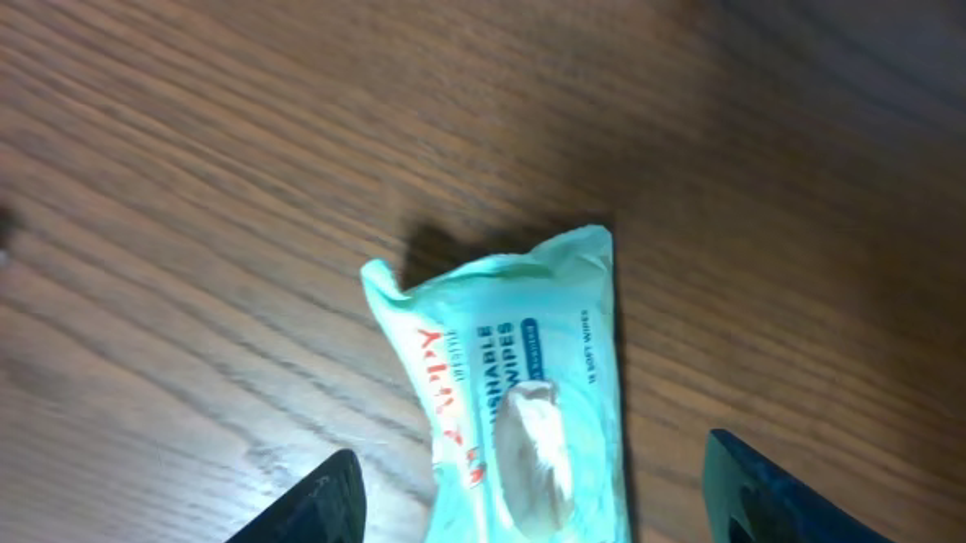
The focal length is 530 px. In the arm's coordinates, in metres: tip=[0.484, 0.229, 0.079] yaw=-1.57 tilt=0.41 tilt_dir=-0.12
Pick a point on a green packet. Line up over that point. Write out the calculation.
Green packet: pixel (498, 331)
Where the gripper would land: (508, 418)
Error right in the image ≈ -0.003 m
Error up in the image ≈ 0.023 m
Image right, in the arm's axes = (cos(yaw), sin(yaw)) = (cos(-1.57), sin(-1.57)) = (0.001, -1.000)
Image up, in the arm's axes = (-sin(yaw), cos(yaw)) = (1.000, 0.001)
Move = error right × image right + error up × image up = -0.003 × (0.001, -1.000) + 0.023 × (1.000, 0.001) = (0.023, 0.003) m
New position = tip + move = (0.484, 0.229) + (0.023, 0.003) = (0.507, 0.232) m
Distance to move = √(0.023² + 0.003²) = 0.023 m
Lined up already (within 0.02 m)? 0.023 ≥ 0.02, so no
